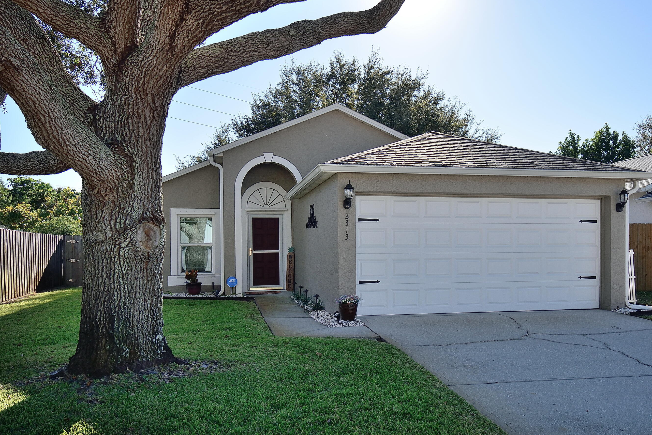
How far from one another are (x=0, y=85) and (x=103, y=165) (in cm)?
110

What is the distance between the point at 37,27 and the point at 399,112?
70.2ft

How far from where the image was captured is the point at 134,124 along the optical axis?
189 inches

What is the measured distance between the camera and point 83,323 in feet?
15.2

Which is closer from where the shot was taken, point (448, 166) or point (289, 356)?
point (289, 356)

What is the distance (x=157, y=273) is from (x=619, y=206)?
8549 millimetres

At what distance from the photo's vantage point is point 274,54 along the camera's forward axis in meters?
5.50

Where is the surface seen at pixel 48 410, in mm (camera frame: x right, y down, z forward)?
(-2368, 1644, 3704)

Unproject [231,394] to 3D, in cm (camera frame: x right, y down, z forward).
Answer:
(-90, 167, 413)

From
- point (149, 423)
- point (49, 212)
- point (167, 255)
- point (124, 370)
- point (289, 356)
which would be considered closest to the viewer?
point (149, 423)

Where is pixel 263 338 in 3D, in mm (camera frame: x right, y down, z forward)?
(-909, 1773, 6411)

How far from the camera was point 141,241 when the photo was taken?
4.71 metres

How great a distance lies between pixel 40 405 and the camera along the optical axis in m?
3.80

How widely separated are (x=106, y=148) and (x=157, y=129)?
2.15ft

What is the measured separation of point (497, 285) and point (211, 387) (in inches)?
239

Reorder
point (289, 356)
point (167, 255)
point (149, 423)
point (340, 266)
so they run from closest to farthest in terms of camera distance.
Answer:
1. point (149, 423)
2. point (289, 356)
3. point (340, 266)
4. point (167, 255)

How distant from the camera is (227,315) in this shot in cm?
854

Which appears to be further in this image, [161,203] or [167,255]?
[167,255]

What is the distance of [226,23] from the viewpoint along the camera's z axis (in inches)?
194

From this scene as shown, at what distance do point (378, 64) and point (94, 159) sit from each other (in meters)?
24.5

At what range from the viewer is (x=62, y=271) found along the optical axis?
558 inches

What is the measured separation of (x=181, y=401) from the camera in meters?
3.93

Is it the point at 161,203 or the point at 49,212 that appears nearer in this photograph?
the point at 161,203
